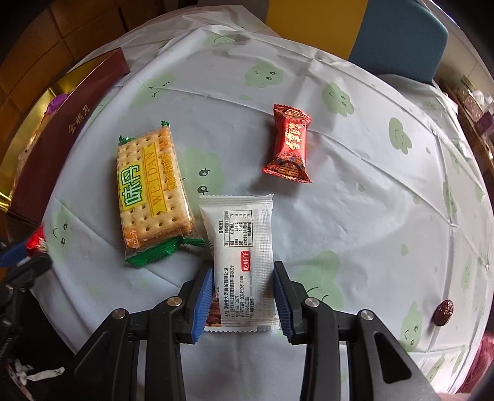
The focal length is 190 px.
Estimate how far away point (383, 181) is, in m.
0.145
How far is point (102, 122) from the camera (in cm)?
15.1
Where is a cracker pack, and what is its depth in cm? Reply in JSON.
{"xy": [153, 193], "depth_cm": 11.5}
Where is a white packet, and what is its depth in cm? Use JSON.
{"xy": [244, 256], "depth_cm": 11.2}
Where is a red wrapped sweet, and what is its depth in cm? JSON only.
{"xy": [290, 143], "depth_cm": 13.4}
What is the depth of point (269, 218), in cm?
12.1
